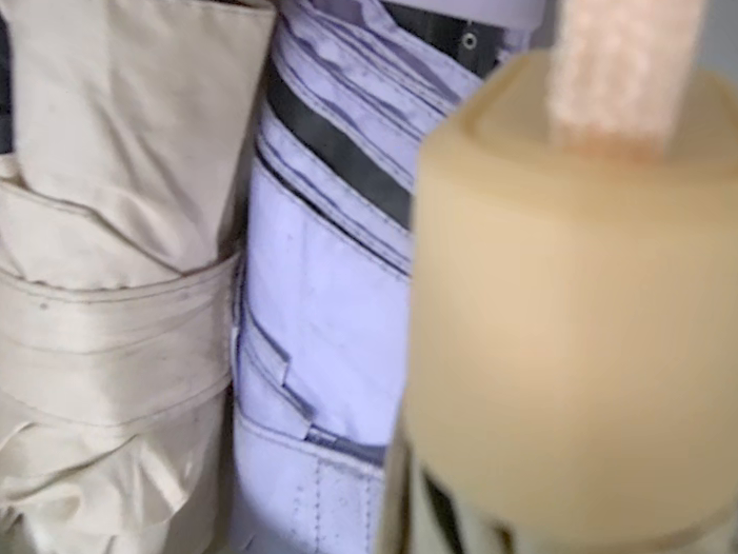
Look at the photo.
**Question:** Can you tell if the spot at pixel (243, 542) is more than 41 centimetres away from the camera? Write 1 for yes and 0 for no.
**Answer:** 0

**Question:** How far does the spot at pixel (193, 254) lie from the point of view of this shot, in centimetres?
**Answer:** 15.8 centimetres

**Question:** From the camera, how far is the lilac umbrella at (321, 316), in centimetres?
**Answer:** 15.9 centimetres

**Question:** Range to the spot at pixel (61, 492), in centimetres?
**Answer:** 16.6 centimetres

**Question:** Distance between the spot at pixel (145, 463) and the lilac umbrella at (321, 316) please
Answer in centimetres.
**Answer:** 4.7 centimetres

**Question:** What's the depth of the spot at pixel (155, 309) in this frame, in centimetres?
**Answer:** 15.8 centimetres

